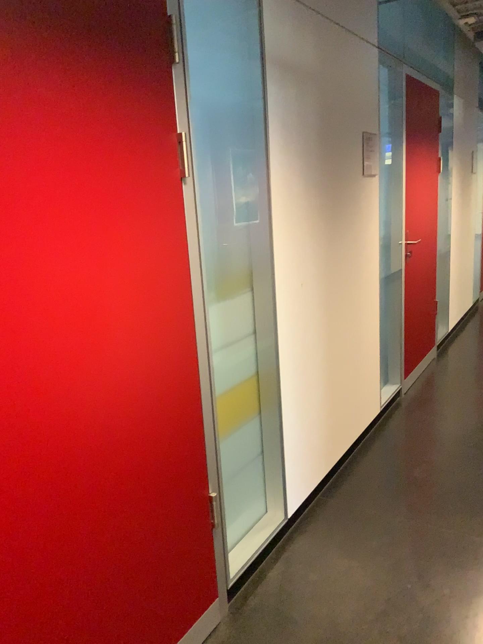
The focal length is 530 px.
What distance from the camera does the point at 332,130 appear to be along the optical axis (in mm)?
2453

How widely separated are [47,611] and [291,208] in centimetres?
158

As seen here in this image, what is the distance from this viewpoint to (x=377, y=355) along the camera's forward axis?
3.25 metres

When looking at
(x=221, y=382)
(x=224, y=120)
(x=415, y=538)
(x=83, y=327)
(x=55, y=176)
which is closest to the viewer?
(x=55, y=176)

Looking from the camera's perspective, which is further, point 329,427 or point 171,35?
point 329,427

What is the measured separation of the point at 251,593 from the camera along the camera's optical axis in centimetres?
199

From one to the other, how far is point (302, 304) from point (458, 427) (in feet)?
5.08

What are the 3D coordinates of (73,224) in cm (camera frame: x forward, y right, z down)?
(122, -38, -21)

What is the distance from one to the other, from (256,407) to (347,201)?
1168 millimetres

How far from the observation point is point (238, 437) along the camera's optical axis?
215cm

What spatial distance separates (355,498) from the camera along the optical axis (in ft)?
8.34

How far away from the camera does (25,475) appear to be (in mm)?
1159

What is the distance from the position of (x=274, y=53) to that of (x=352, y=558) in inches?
77.4

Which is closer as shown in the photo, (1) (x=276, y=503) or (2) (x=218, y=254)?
(2) (x=218, y=254)

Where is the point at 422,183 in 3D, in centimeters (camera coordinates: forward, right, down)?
(383, 130, -94)

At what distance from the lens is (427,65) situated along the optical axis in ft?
12.2

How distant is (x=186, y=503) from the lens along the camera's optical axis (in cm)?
168

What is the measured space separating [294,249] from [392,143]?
147 centimetres

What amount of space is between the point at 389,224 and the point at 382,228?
14 centimetres

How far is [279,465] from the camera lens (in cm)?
224

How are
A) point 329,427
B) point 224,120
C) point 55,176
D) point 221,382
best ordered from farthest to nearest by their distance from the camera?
point 329,427 → point 221,382 → point 224,120 → point 55,176

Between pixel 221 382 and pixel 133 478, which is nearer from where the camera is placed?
pixel 133 478

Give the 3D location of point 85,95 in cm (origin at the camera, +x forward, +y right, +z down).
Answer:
(123, -36, -51)
